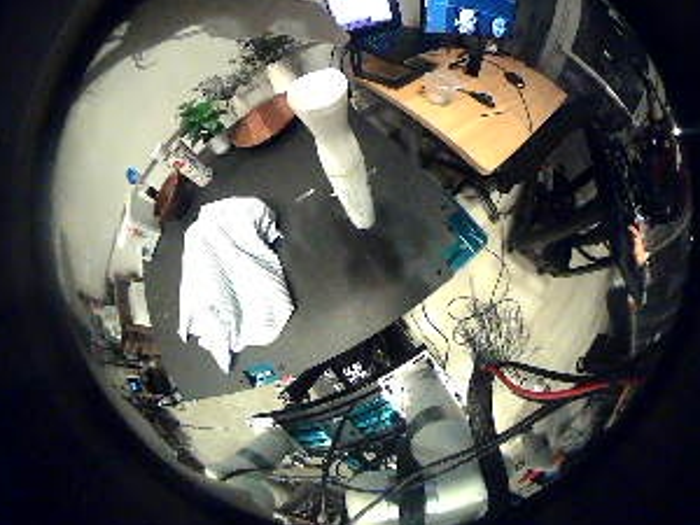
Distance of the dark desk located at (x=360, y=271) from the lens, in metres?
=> 0.329
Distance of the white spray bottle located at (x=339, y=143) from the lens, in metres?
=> 0.145
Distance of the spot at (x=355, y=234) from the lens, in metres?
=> 0.341
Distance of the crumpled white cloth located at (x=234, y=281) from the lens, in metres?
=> 0.374
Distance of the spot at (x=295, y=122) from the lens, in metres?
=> 0.438
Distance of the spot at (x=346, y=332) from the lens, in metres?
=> 0.318
